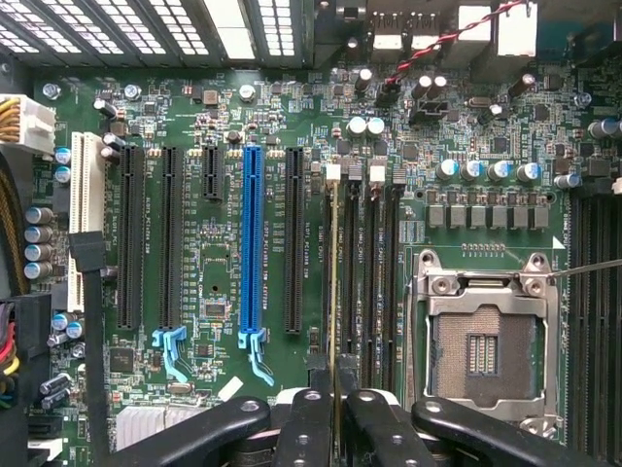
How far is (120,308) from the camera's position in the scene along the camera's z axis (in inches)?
7.37

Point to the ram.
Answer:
[333,283]

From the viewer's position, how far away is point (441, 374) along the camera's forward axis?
19.0 cm

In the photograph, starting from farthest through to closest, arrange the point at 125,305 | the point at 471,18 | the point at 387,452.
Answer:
the point at 125,305 > the point at 471,18 > the point at 387,452

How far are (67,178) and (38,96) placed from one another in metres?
0.050

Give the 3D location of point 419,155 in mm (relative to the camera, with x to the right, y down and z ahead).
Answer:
(56, -42, 195)

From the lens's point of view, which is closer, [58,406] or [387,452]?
[387,452]

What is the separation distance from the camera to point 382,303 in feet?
0.630

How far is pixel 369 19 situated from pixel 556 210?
133 millimetres

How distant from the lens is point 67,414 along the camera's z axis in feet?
0.639

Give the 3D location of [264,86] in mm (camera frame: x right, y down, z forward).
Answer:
(-23, -78, 196)

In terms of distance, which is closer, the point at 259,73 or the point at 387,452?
the point at 387,452

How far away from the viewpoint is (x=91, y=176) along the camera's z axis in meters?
0.183

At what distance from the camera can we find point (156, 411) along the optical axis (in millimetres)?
188

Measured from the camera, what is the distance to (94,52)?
0.593 feet

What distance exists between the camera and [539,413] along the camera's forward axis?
188 mm

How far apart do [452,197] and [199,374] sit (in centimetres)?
15.7

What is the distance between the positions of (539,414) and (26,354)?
0.248m

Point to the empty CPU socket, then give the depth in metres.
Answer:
(480, 341), 0.191 metres
